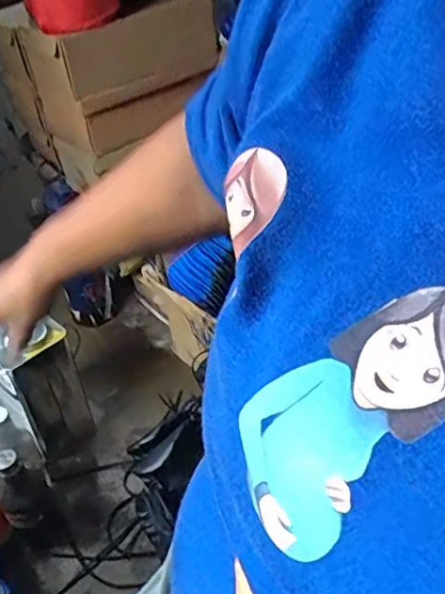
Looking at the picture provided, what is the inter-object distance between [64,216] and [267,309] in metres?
0.33

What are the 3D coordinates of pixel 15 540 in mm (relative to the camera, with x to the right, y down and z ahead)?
(-292, 345, 797)

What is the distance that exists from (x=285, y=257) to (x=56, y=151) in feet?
3.40

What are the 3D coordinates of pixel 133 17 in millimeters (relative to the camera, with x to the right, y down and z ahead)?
(-155, -481, 1026)

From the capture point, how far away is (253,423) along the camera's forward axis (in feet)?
0.61

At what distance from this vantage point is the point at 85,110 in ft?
3.30

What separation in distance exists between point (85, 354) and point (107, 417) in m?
0.20

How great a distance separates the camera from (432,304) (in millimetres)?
175

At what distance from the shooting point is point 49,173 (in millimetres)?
1092

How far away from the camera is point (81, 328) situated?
1.16m

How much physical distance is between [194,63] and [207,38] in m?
0.05

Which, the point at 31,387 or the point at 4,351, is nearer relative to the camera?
the point at 4,351

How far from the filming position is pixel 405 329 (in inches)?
6.94

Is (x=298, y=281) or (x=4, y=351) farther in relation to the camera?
(x=4, y=351)

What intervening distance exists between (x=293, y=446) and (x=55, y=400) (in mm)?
839

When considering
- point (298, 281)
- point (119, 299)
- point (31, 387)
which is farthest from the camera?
point (119, 299)

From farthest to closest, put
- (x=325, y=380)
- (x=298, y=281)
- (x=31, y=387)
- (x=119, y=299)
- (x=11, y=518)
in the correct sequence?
1. (x=119, y=299)
2. (x=31, y=387)
3. (x=11, y=518)
4. (x=298, y=281)
5. (x=325, y=380)

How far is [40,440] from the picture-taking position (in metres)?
0.92

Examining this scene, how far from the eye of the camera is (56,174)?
1096mm

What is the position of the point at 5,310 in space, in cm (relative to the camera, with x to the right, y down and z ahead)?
(-20.3, 1.3, 53.6)

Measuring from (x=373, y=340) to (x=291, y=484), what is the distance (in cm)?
5.0

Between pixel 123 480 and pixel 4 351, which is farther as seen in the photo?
pixel 123 480

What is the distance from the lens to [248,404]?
0.19 meters
